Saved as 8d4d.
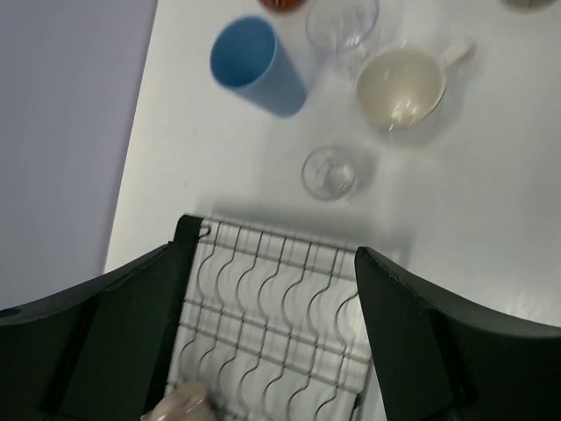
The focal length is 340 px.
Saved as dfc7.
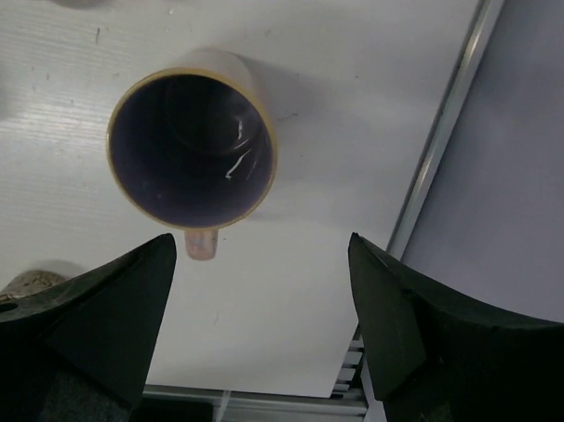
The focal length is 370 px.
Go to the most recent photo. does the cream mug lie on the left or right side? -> left
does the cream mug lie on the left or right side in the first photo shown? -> right
